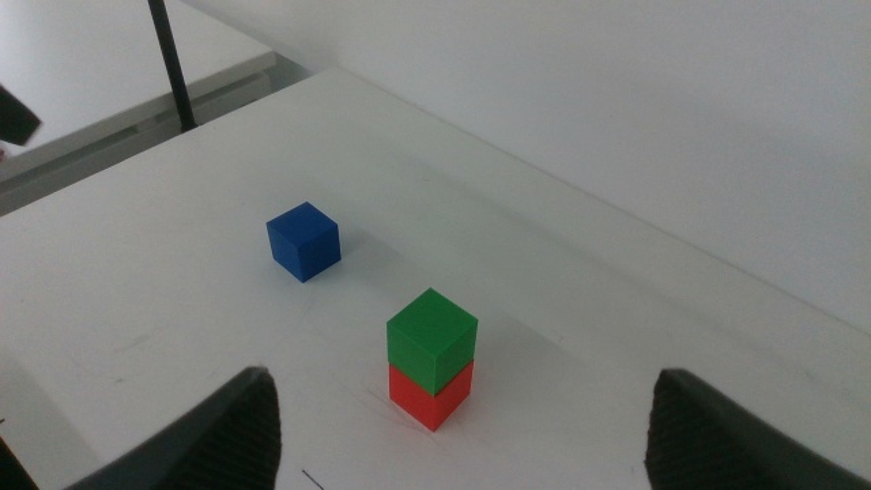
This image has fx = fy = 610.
The side-to-side move that centers the gripper on the green cube is 0.010 m to the left.
Projected onto the approach axis, the distance from the fingertips to the green cube comes to 0.310 m.
